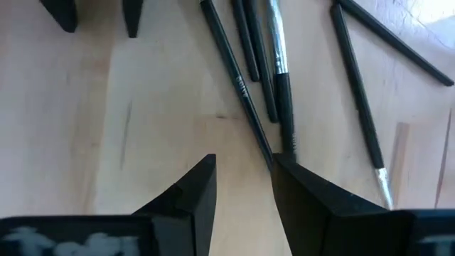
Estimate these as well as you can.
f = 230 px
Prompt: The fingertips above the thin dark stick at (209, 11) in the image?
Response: no

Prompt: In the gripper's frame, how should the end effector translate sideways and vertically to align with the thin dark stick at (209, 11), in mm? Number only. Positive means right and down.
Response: -19, -70

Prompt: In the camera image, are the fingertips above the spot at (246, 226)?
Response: yes

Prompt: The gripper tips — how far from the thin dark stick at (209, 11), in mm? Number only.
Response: 81

